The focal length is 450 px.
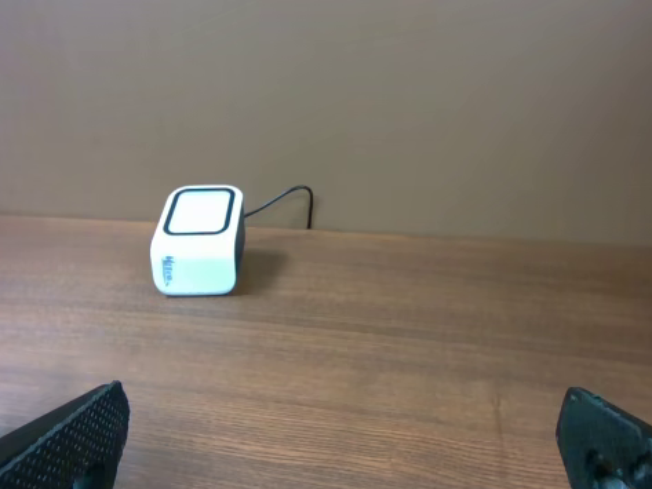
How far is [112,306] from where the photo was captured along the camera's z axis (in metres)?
0.477

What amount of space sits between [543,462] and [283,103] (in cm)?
48.1

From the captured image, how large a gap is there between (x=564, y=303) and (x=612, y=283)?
0.087 m

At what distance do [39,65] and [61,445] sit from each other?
27.41 inches

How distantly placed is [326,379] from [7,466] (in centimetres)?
31.9

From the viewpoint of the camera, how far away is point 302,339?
419 mm

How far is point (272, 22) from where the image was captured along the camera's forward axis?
539 millimetres

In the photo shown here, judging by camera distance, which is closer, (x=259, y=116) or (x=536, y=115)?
(x=536, y=115)

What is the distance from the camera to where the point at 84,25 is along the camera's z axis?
1.899ft

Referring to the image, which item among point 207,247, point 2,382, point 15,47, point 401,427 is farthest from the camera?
point 15,47

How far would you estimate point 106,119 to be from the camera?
0.632 meters

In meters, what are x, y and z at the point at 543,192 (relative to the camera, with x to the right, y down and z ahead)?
(0.285, -0.069, 0.573)

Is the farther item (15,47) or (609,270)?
(15,47)

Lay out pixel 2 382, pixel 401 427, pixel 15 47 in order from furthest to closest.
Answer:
pixel 15 47
pixel 2 382
pixel 401 427

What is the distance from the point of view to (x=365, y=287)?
1.651 feet

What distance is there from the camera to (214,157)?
63.0 centimetres

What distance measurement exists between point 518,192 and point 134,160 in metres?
0.538

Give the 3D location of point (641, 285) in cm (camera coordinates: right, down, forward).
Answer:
(35.9, 4.7, 49.1)

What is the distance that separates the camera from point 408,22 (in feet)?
1.681

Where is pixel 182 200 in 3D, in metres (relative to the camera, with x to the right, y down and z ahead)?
(-0.166, -0.051, 0.527)

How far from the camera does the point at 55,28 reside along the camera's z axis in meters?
0.587

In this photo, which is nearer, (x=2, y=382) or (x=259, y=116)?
(x=2, y=382)

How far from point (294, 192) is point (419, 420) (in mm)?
385
